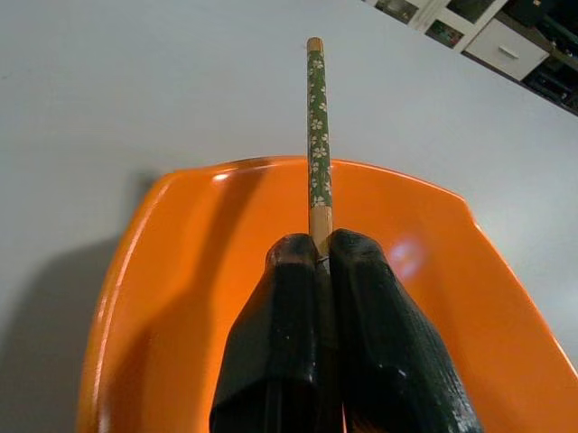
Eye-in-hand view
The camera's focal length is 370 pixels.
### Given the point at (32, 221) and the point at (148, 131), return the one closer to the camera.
the point at (32, 221)

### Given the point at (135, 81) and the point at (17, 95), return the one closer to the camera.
the point at (17, 95)

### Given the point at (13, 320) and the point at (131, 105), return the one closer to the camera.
the point at (13, 320)

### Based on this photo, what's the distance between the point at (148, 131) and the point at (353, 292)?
about 15.2 centimeters

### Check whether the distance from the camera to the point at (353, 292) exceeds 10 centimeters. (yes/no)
no

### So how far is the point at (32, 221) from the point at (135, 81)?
about 10.2 centimeters

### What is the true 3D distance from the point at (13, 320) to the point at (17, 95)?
about 10.4 centimeters

